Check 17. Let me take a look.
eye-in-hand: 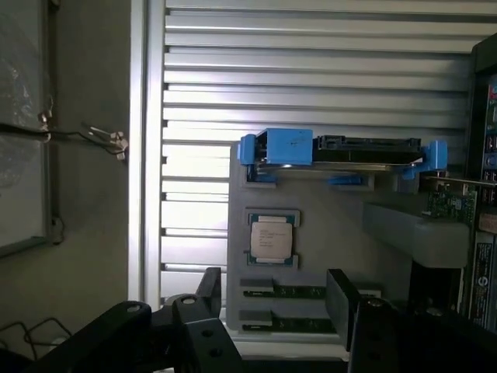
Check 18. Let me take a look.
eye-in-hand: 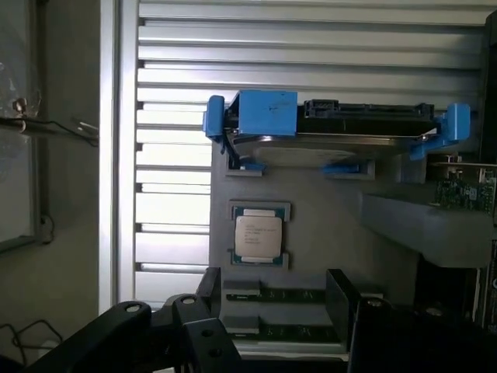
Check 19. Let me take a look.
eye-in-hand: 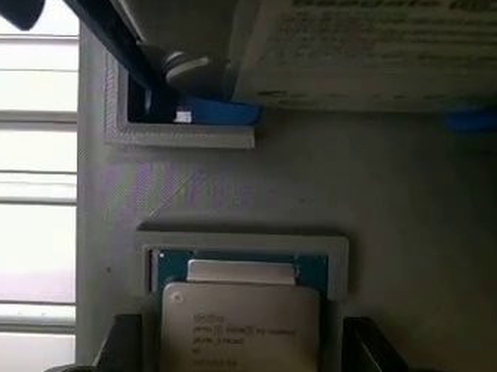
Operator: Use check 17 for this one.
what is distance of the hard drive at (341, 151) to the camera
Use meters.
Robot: around 0.179 m
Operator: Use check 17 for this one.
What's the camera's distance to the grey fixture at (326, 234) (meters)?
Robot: around 0.329 m
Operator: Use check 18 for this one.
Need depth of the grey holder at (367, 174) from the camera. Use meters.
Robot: around 0.254 m
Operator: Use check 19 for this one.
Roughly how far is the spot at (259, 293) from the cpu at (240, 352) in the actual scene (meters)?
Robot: around 0.016 m
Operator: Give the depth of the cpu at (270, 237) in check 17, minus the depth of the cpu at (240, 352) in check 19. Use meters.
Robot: 0.163 m
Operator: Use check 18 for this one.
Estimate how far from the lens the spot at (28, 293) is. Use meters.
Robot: around 1.172 m
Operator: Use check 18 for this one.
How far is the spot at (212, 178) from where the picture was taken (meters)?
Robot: around 0.294 m
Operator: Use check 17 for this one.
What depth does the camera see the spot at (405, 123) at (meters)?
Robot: around 0.327 m
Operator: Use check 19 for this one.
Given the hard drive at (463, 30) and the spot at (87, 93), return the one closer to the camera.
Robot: the hard drive at (463, 30)
